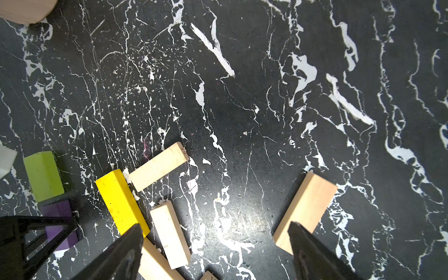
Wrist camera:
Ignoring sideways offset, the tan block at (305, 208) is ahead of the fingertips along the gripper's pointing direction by 7 centimetres.
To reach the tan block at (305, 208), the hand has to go right.
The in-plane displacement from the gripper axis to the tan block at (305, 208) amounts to 10 centimetres right and 5 centimetres down.
